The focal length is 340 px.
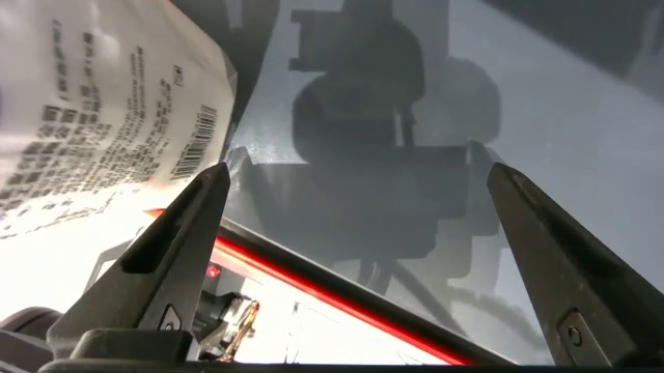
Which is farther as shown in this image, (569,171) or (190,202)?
(569,171)

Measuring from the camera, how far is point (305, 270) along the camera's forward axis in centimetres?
15.9

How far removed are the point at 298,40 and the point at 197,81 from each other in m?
0.052

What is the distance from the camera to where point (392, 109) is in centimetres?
14.4

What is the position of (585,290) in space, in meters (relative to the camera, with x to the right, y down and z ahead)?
(0.056, 0.023, 0.073)

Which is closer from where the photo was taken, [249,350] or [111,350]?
[111,350]

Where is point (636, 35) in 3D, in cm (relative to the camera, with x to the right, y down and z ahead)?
(13.4, -6.5, 14.8)

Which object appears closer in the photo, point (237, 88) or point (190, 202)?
point (190, 202)

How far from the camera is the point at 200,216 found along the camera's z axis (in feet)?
0.324

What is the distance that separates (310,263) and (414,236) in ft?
0.161

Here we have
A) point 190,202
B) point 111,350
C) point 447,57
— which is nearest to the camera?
point 111,350

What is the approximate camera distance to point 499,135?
5.74 inches

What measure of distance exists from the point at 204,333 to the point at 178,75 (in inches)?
29.21

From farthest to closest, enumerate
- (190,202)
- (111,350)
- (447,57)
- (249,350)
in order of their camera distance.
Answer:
(249,350)
(447,57)
(190,202)
(111,350)

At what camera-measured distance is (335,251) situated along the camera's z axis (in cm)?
15.5

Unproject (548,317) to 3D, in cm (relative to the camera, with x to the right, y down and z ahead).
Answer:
(5.7, 3.5, 8.9)

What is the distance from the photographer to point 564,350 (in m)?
0.081

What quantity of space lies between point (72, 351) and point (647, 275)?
21.2cm

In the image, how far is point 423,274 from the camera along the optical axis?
154mm

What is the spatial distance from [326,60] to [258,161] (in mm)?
52

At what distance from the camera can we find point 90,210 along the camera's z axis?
0.078 m

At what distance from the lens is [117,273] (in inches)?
2.97

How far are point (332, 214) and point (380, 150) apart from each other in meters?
0.035
